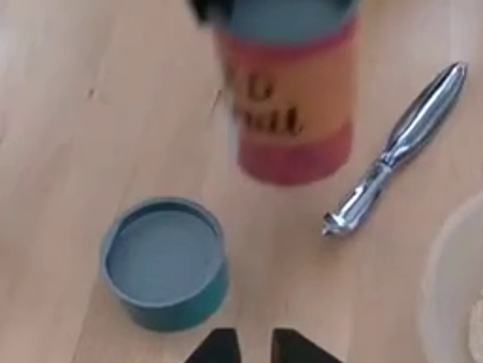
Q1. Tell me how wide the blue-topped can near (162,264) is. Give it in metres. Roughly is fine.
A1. around 0.06 m

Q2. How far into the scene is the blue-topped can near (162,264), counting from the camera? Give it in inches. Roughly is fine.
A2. around 12 in

